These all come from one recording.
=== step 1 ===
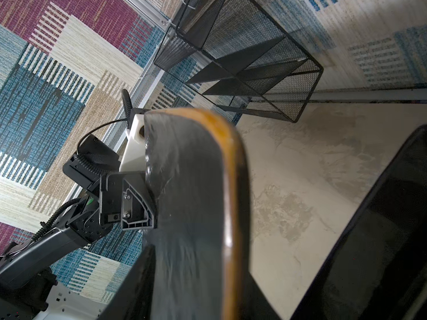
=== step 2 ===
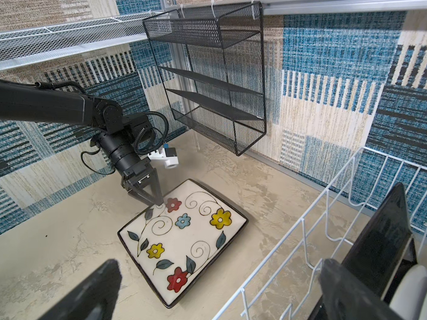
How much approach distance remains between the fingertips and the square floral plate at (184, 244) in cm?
24
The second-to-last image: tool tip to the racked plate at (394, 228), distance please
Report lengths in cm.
14
